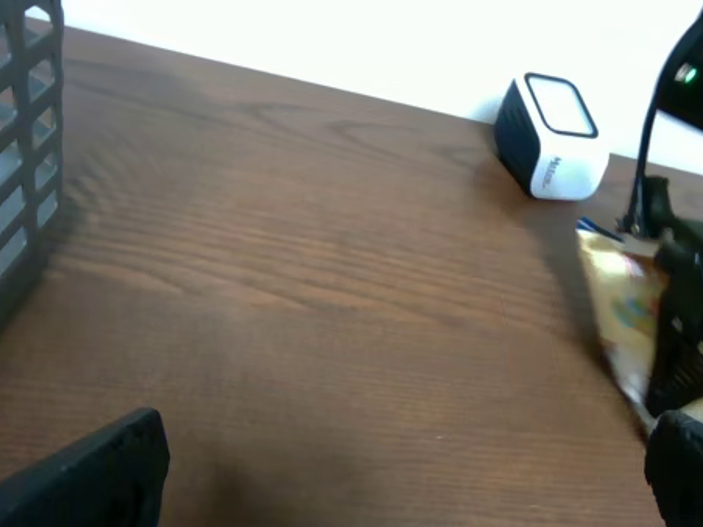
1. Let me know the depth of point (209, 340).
Approx. 28.3 centimetres
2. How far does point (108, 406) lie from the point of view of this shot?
Approx. 24.5 centimetres
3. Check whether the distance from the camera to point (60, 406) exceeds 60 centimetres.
No
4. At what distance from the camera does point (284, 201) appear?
Approx. 39.0 centimetres
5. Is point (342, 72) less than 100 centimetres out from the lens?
Yes
